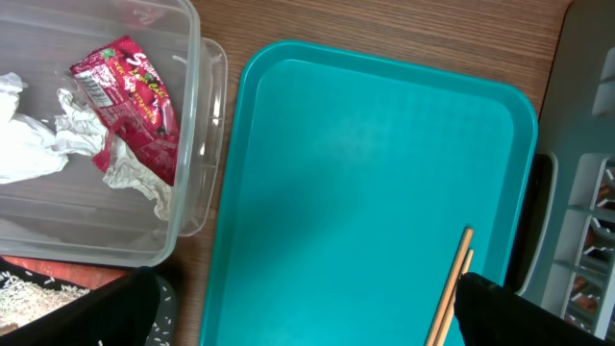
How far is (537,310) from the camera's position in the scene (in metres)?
0.068

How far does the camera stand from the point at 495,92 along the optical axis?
31.7 centimetres

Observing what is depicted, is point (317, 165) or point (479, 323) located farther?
point (317, 165)

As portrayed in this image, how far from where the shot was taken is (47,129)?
0.281 m

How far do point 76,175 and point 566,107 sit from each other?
0.482 meters

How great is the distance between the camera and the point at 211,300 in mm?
312

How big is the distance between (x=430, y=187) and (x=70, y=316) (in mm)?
320

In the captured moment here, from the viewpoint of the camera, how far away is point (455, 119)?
0.325m

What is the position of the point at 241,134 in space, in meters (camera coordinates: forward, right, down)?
(0.304, -0.065, -0.039)

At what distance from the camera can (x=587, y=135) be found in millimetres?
281

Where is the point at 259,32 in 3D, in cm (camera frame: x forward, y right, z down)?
(30.4, -4.7, -13.9)

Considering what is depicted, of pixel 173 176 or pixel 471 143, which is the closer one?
pixel 173 176

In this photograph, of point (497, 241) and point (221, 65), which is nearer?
point (221, 65)

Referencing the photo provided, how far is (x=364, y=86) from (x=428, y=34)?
0.085 meters

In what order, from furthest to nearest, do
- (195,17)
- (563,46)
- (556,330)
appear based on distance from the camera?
(563,46), (195,17), (556,330)

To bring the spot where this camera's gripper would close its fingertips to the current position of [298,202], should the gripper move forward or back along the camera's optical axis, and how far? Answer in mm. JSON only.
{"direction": "forward", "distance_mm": 225}

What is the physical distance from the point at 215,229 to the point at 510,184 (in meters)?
0.313

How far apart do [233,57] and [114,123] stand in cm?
12.2

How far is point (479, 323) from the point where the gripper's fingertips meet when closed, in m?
0.049

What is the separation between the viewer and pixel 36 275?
0.994ft

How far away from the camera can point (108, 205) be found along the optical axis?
0.300 m

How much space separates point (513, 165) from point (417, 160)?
0.104 m

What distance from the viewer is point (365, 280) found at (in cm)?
33.2

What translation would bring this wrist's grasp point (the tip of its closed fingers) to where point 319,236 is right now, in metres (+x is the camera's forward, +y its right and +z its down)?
(0.229, 0.012, 0.031)

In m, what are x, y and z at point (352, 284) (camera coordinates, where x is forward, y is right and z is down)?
(0.331, 0.046, 0.118)

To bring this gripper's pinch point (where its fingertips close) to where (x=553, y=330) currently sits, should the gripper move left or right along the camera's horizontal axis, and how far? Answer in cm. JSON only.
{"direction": "right", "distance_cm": 4.9}

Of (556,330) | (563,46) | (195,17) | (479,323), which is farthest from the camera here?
(563,46)
